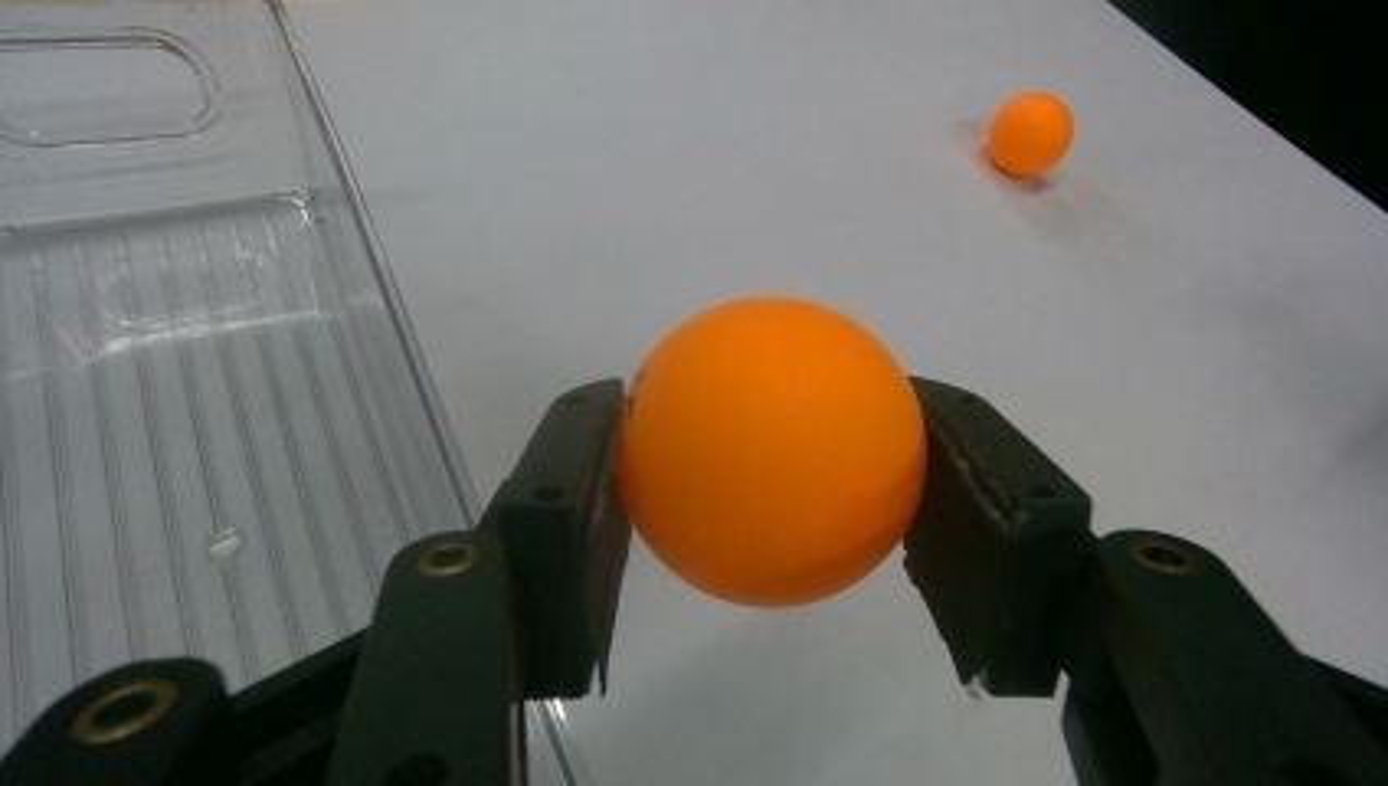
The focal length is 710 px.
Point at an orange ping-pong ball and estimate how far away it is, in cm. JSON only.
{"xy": [774, 430], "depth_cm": 6.8}
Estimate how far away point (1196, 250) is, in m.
0.376
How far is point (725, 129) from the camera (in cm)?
33.1
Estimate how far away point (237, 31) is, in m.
0.282
